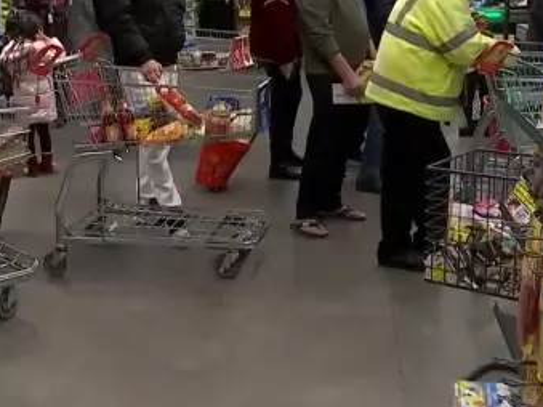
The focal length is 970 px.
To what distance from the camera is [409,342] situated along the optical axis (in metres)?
4.20

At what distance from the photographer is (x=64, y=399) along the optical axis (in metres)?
3.68

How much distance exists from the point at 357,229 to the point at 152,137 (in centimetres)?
146

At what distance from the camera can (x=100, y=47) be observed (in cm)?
584

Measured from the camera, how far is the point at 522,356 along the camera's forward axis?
8.66 ft

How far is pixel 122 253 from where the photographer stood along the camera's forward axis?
542cm

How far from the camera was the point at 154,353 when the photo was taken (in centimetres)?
410

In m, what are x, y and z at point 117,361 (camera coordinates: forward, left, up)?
(4.02, 0.64, -0.65)

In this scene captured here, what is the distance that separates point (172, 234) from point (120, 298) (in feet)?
2.19

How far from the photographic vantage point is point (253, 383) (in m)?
3.81

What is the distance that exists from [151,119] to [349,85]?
3.68 ft

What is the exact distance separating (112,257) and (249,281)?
867 millimetres

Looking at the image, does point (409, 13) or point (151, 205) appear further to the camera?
point (151, 205)

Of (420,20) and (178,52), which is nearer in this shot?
(420,20)

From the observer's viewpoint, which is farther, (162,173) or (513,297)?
(162,173)

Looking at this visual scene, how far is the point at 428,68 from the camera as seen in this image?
442cm

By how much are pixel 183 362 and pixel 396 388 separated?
2.86 ft

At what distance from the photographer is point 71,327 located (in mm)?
4387

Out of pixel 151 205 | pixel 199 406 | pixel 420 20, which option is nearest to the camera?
pixel 199 406

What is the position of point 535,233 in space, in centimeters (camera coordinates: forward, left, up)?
(244, -65, -7)

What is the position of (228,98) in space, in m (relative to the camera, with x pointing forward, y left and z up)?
(5.35, 0.24, 0.58)

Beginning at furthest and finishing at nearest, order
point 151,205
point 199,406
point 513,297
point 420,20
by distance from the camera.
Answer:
1. point 151,205
2. point 420,20
3. point 199,406
4. point 513,297

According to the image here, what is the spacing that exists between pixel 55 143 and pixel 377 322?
4964 mm
